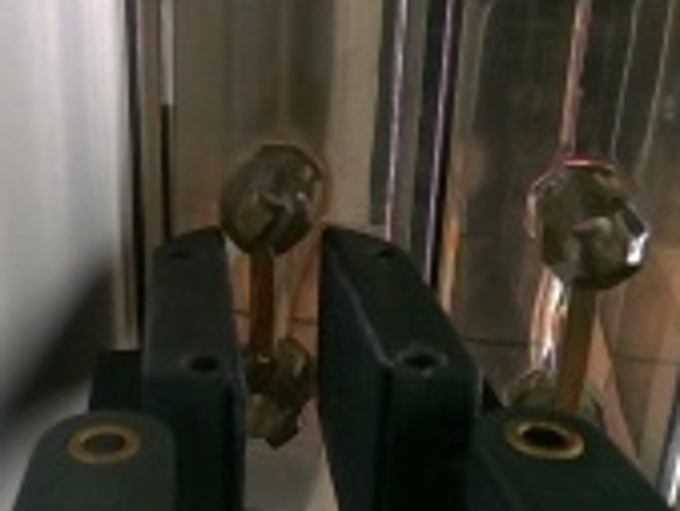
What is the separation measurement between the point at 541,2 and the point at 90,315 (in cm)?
5.8

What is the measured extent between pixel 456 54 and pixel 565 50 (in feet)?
0.040

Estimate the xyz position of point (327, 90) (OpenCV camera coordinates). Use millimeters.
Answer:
(-2, -17, 90)

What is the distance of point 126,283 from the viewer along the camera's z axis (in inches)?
3.91

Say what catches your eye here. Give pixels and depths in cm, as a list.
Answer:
- crystal knob (275,195): 8.9 cm

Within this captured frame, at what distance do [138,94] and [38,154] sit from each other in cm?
1.4

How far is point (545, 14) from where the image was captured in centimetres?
9.6

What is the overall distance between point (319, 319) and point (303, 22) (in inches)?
1.22

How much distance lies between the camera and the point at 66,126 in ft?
0.286

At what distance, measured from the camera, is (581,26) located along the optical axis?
0.096m

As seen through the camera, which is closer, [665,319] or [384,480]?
[384,480]

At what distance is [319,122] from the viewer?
9.2 centimetres

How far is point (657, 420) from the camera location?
103mm

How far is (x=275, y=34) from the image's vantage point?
0.089 m

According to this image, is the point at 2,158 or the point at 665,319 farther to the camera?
the point at 665,319

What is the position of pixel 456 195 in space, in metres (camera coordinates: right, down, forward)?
(0.011, -0.006, 0.093)

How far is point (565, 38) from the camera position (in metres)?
0.096
